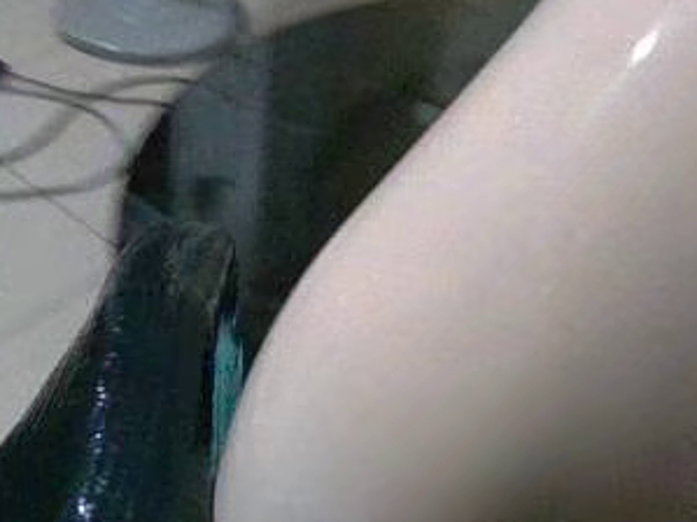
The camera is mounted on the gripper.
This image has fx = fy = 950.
**Camera-to-cream dustpan handle seen at (609,229) range (mm)? Tell me briefly.**
It's about 72 mm away.

**How far does the camera sit from the spot at (616,278) (mm)? Tell me briefly.**
I'd say 73 mm.

**Work out how far the spot at (523,203) is from the camera's viewpoint. I need it in mm. Tell me briefly.**
That's 75 mm.

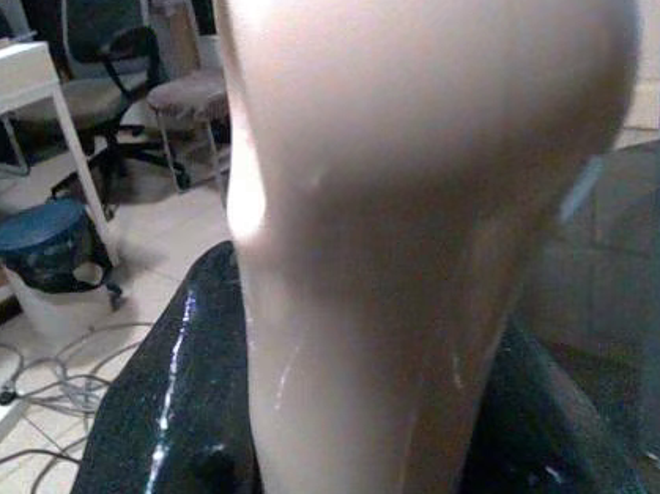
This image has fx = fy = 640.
**Camera-to-spot at (523,188) range (mm)? Tell me briefly.**
It's about 52 mm away.

**How far does the camera sit from the spot at (211,346) (mm)? Tell me briefly.**
I'd say 63 mm.

**Work out how far the broom handle seen at (399,143) is from the camera's viewpoint. I need it in mm. Tell me briefly.**
That's 47 mm.

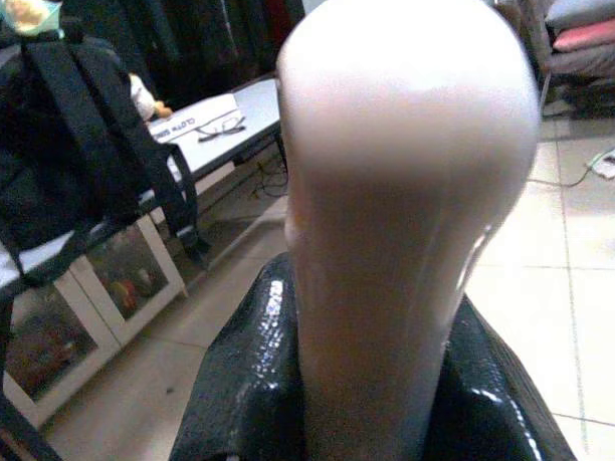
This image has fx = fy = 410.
**Camera-to-rounded pale broom handle seen at (403,189) range (mm)? Tell me briefly.**
It's about 56 mm away.

**How far does the camera sit from the spot at (49,74) (mm)? Tell me briefly.**
I'd say 511 mm.

**Work out how far the spot at (95,119) is from the camera's viewpoint. I need it in mm. Tell me briefly.**
That's 540 mm.

